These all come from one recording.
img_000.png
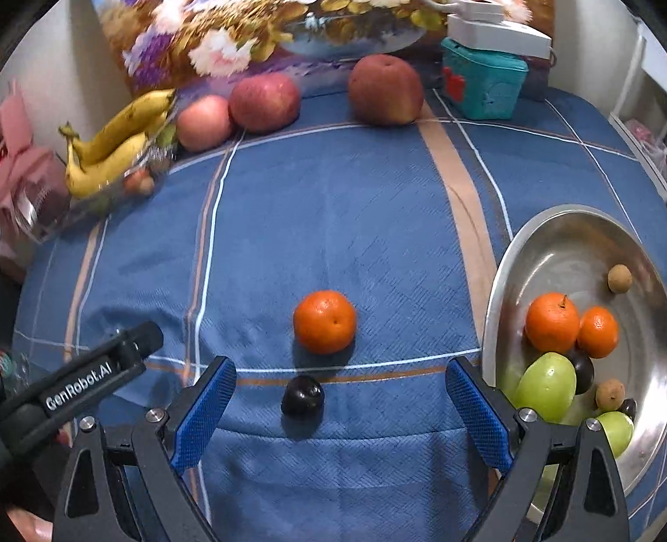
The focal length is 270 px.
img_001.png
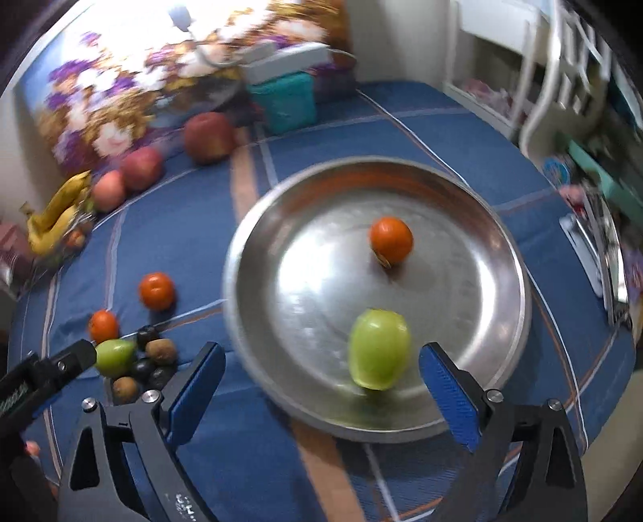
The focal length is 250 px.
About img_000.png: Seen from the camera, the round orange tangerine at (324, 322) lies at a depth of 14.2 centimetres.
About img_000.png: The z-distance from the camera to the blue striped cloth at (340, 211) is 20.0 centimetres.
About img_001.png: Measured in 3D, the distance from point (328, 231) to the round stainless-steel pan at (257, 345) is 11.9 centimetres.
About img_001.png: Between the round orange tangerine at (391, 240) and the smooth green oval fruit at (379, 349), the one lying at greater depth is the round orange tangerine.
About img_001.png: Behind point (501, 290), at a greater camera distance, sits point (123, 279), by 6.8 centimetres.
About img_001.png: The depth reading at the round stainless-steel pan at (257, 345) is 15.8 centimetres.
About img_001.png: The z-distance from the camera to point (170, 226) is 25.1 centimetres.
